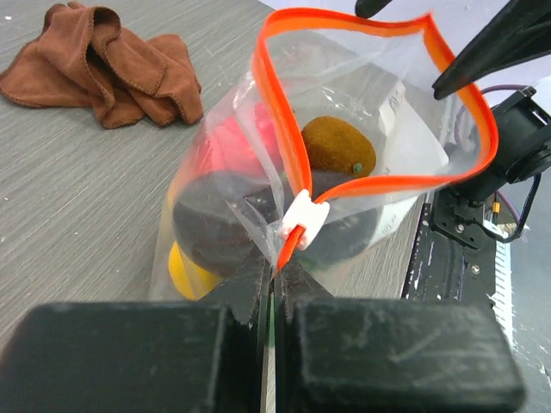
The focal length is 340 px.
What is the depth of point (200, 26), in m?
0.558
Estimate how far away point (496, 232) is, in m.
0.464
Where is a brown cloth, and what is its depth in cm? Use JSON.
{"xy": [87, 62], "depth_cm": 35.5}
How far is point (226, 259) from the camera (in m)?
0.169
